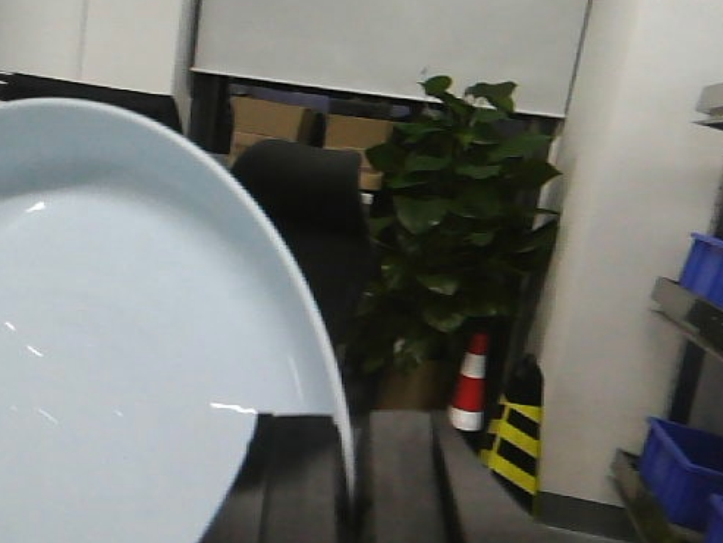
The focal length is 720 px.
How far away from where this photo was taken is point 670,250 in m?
2.240

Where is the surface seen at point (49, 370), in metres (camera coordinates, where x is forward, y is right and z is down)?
(0.165, -0.071, 0.023)

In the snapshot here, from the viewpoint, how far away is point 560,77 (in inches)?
114.70

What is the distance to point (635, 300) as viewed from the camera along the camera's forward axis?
227.9 centimetres

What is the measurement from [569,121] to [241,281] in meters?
2.765

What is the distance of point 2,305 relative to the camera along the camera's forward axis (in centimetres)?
17.3

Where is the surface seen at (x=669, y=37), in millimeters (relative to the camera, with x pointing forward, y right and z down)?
(2203, 918, -700)

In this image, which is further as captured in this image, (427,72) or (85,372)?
(427,72)

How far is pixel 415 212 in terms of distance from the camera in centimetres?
226.5

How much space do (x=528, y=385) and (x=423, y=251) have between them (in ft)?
1.721

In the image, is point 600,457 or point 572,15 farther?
point 572,15

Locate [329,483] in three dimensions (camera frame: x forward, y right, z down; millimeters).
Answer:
(92, -4, 27)

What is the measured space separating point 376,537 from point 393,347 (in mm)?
2208

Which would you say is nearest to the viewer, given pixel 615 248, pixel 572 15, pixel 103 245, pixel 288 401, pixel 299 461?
pixel 299 461

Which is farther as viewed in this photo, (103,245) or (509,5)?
(509,5)

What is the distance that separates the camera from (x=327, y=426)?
106 millimetres

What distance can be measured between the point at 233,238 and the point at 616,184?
7.462 feet

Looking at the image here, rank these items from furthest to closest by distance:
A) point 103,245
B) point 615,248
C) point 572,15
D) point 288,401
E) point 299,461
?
point 572,15 > point 615,248 > point 103,245 > point 288,401 > point 299,461

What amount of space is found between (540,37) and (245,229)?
9.889 feet

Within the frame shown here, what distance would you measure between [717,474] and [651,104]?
108.0 centimetres

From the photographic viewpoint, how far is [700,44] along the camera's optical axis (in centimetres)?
217.2

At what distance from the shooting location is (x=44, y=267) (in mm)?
173

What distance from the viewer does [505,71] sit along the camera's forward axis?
2.964 meters
